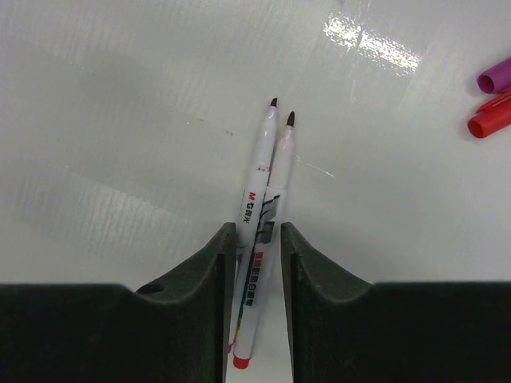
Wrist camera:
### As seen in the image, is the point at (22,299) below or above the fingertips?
The point at (22,299) appears below the fingertips in the image.

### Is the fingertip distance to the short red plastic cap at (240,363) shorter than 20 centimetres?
Yes

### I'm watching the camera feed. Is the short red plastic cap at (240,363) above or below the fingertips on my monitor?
The short red plastic cap at (240,363) appears below the fingertips in the shot.

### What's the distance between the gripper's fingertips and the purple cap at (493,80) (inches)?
About 4.9 inches from the purple cap at (493,80).

